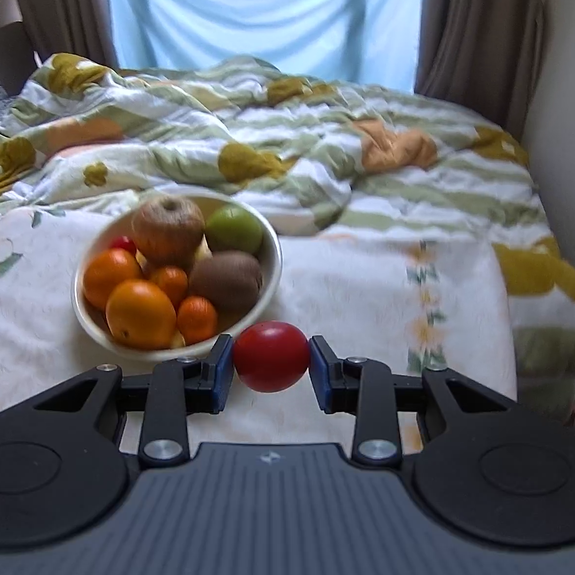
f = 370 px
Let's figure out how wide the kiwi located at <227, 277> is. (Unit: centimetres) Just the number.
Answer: 6
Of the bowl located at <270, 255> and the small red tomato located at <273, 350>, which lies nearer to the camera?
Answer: small red tomato
